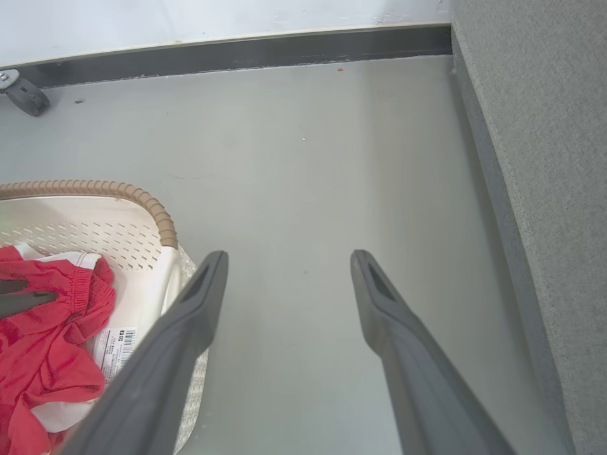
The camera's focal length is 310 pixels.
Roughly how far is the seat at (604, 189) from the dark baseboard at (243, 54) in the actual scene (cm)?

Approx. 51 cm

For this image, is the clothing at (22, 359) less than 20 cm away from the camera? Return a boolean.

False

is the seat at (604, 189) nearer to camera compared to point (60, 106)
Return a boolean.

True

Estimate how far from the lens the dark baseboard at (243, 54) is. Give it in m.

Approx. 0.51 m

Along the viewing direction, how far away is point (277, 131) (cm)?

Approx. 46 cm

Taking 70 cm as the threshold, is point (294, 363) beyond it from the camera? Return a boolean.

False

